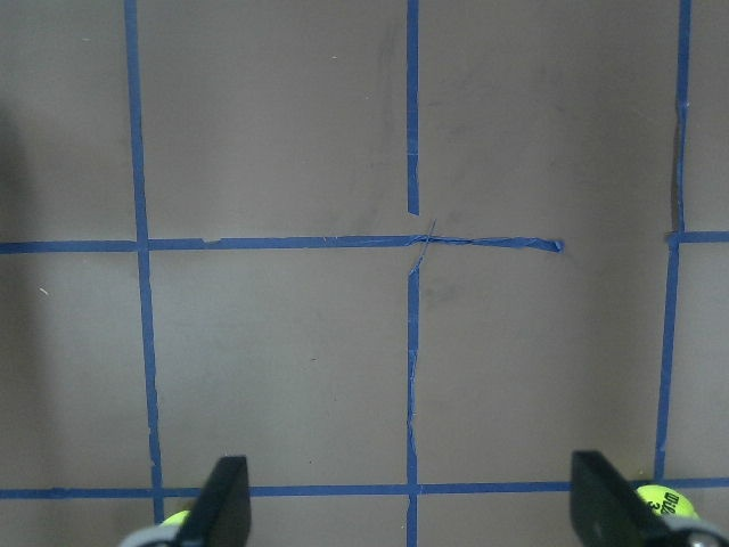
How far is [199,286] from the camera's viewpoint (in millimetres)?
482

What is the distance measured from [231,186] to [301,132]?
78 millimetres

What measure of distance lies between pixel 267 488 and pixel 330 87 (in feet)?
1.238

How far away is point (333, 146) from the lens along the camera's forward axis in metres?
0.466

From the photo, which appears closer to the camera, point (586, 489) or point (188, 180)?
point (586, 489)

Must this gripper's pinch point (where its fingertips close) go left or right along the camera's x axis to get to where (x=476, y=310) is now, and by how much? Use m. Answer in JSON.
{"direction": "right", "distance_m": 0.090}

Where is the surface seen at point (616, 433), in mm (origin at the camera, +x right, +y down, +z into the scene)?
(239, 151, 503)

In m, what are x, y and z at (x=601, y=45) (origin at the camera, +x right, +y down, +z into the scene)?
(0.204, -0.199, 0.456)

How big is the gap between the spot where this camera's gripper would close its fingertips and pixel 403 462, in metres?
0.367

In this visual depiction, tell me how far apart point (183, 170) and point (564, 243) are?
0.347 m

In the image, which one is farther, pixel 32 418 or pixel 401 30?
pixel 32 418

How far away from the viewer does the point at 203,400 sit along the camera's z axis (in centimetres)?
49.6

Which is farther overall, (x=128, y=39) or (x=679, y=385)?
(x=679, y=385)

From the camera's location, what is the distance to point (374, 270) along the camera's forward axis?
0.481m

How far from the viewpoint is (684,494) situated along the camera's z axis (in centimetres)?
51.2

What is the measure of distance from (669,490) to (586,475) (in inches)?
17.80

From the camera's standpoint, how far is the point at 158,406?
1.628ft

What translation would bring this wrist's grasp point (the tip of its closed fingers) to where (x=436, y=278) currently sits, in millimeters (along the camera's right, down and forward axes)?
(53, -55, 322)

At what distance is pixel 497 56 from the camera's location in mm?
457

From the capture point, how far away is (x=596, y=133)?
46.6 centimetres

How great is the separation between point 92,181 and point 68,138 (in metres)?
0.042

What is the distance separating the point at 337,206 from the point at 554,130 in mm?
202

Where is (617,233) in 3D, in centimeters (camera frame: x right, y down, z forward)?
(22.8, -3.8, 47.8)

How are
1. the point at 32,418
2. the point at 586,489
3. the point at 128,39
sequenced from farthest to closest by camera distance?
the point at 32,418 > the point at 128,39 > the point at 586,489

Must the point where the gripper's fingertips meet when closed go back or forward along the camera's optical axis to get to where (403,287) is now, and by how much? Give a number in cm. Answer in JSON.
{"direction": "forward", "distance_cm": 32.3}

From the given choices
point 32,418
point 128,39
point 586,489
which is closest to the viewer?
point 586,489

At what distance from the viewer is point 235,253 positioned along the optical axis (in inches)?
18.82
